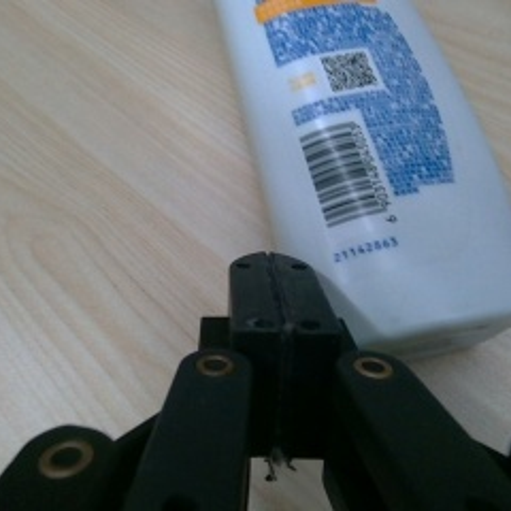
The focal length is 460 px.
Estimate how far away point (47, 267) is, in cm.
15.2
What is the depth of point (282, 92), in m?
0.122
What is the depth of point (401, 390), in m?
0.064
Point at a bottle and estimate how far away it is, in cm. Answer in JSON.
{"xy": [388, 201], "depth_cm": 10.4}
